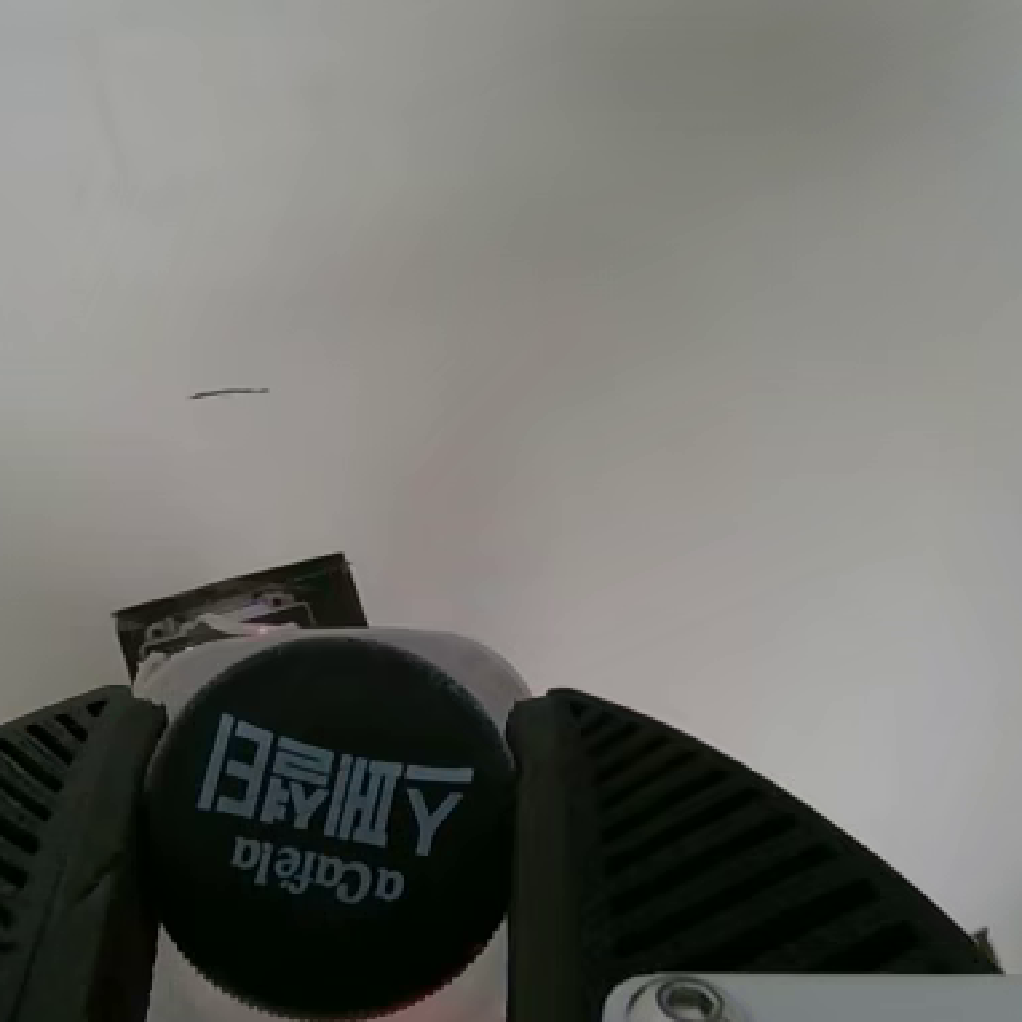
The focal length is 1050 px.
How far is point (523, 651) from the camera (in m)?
0.326
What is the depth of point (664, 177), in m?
0.367
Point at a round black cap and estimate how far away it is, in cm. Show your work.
Pixel: (330, 782)
Opposite edges: (330, 638), (330, 1017)
Size in the image = 1017 − 638 = 379 px
Actual size ≈ 3.9 cm
Distance = focal length × actual size / size in the image = 1050 × 3.9 / 379 = 10.8 cm
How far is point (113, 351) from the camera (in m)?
0.312
